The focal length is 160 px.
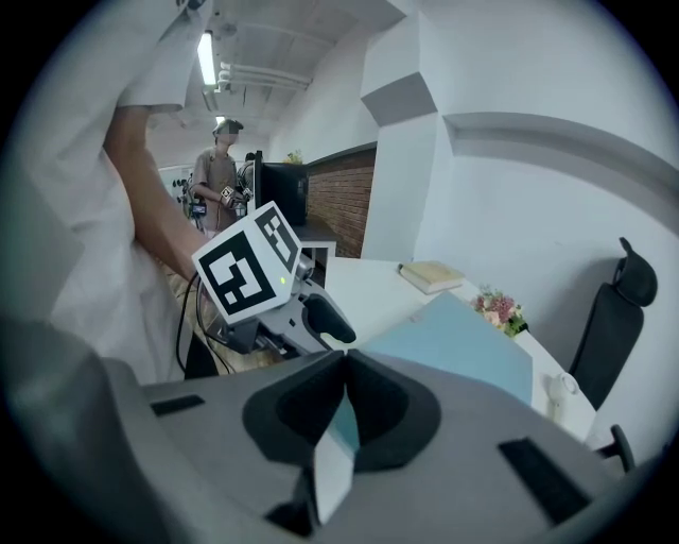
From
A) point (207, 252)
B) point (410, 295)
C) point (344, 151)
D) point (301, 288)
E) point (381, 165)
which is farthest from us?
point (344, 151)

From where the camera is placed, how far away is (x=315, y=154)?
5.422ft

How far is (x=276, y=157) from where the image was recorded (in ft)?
10.920

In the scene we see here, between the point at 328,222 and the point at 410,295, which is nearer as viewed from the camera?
the point at 410,295

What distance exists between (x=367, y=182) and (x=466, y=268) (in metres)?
1.014

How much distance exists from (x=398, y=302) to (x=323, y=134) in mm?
1946

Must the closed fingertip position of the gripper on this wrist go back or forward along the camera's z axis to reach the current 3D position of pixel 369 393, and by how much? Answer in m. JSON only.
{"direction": "back", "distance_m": 0.029}

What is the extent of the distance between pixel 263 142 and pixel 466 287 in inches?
211.43

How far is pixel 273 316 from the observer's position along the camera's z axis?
0.408 feet

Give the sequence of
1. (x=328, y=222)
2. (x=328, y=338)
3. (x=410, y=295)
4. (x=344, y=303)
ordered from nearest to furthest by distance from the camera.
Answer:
(x=328, y=338) < (x=344, y=303) < (x=410, y=295) < (x=328, y=222)

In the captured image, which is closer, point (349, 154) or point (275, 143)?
point (349, 154)

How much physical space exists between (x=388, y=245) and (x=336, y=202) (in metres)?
1.056

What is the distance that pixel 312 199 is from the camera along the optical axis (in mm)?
2236

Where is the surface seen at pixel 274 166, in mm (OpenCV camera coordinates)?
(-537, -778, 1021)

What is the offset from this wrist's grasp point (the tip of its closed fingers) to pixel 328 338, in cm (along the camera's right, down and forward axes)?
(-2.5, 7.5, 17.4)

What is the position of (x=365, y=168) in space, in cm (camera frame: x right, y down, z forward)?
(17.4, -87.7, 124.3)

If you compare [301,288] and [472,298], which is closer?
[301,288]

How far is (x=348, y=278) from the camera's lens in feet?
1.667

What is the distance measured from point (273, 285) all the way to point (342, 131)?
1681 millimetres

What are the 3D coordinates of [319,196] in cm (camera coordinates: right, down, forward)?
(-34.7, -99.4, 203.0)

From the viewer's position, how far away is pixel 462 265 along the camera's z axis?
0.749m

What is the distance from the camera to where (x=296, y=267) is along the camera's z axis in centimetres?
14.3

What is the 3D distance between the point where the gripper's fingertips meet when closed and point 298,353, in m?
0.053

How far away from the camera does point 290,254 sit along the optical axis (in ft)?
0.456

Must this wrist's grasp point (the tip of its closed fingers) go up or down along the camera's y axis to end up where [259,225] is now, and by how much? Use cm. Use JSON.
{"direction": "up", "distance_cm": 8.4}

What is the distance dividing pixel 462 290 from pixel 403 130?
84.7cm

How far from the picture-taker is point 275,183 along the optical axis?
3.548 feet
